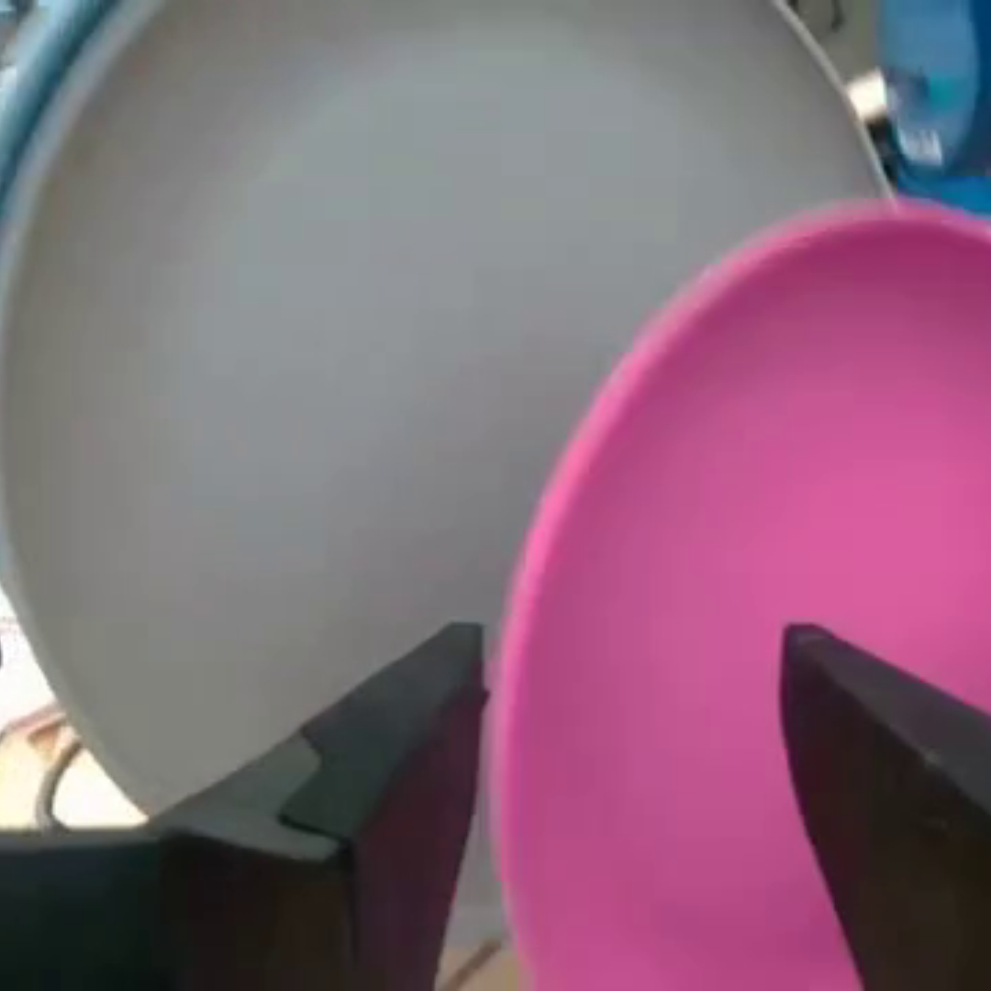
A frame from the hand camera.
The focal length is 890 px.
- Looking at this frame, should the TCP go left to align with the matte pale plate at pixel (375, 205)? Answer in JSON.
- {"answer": true}
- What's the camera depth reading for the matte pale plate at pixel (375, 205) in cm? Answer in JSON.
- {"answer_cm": 18.2}
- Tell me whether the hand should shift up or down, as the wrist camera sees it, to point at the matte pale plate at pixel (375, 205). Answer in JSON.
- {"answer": "up"}
